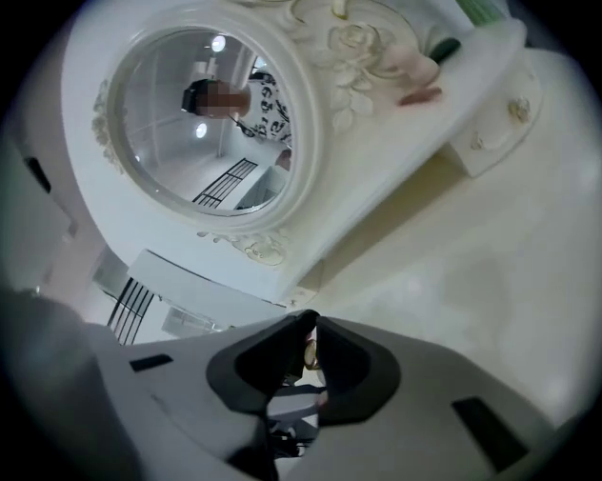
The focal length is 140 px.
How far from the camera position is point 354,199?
18.6 cm

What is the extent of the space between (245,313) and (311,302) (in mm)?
789

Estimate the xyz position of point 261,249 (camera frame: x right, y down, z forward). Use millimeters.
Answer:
(-125, 27, 445)

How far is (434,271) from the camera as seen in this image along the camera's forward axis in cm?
12.9

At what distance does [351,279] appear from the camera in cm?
27.9

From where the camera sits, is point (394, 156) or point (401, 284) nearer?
point (394, 156)

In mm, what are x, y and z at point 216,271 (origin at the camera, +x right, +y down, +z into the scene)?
(-465, 172, 720)

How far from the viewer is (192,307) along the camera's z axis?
0.82m

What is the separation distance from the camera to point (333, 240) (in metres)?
0.21

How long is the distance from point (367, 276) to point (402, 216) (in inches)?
4.70

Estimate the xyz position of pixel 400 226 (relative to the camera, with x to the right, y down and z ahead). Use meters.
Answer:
(0.158, -0.023, 0.201)

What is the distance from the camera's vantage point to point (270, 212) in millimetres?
318

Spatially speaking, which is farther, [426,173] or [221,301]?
[221,301]

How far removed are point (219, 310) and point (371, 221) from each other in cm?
109.6

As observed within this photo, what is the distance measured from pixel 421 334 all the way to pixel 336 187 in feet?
0.85

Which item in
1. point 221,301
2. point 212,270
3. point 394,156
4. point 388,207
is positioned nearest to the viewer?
point 394,156

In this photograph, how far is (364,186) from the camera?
0.573ft

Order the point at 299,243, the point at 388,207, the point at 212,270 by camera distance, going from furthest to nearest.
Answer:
the point at 212,270 → the point at 299,243 → the point at 388,207

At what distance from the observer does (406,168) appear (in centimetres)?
11.1

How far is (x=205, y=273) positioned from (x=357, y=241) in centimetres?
87.6

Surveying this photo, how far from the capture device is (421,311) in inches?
5.02

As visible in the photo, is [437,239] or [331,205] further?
[331,205]

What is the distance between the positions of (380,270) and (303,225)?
19.8cm
